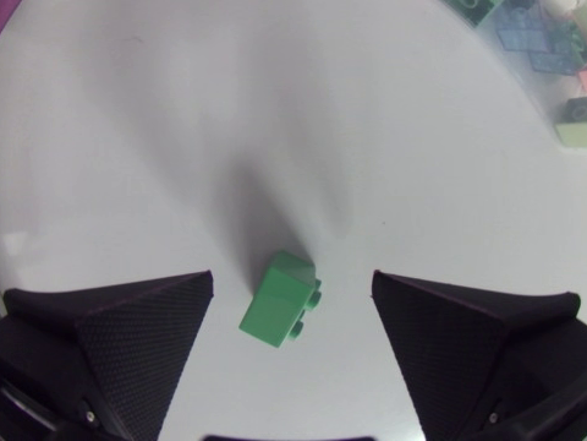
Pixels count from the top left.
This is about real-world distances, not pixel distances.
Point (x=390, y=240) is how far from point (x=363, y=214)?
Estimated: 1.8 cm.
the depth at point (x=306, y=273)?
I'd say 11.4 cm.
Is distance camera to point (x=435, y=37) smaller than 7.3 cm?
No.
